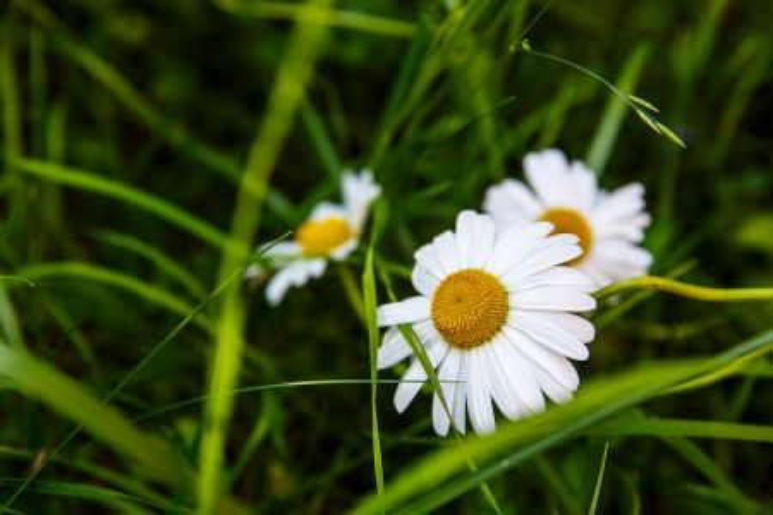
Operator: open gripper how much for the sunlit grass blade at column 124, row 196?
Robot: 0.004 meters
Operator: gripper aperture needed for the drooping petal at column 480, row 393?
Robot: 0.004 meters
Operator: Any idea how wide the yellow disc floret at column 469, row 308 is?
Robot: 0.015 meters
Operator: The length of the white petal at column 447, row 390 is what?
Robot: 0.016 meters
